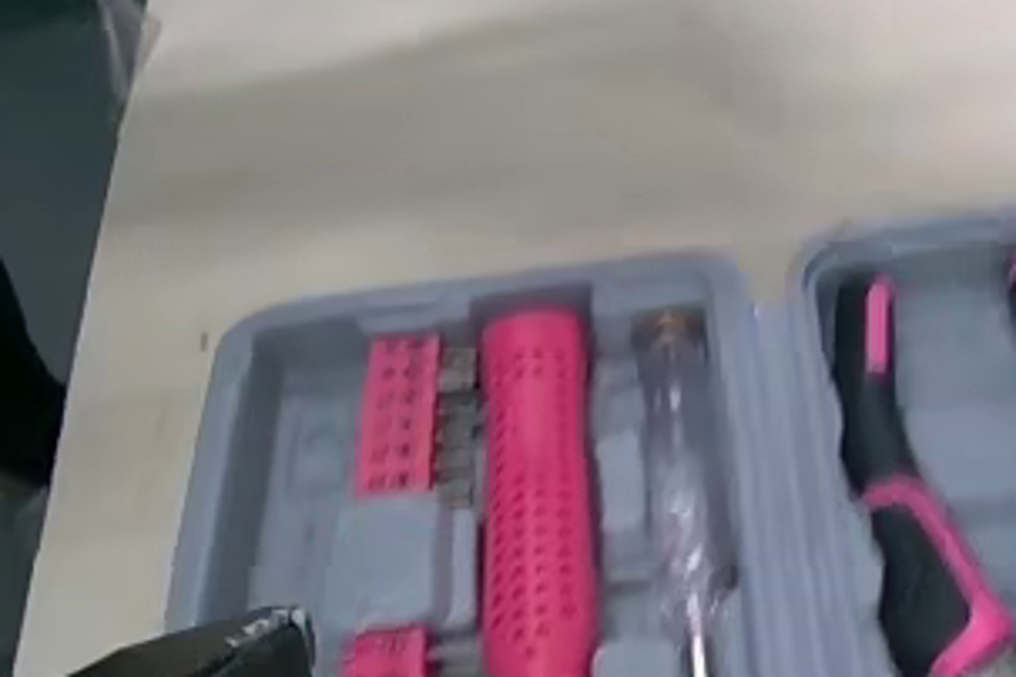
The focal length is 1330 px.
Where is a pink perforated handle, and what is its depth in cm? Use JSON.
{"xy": [538, 497], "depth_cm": 25.9}
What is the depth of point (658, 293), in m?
0.292
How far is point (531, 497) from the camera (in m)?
0.259
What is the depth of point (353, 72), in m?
0.382
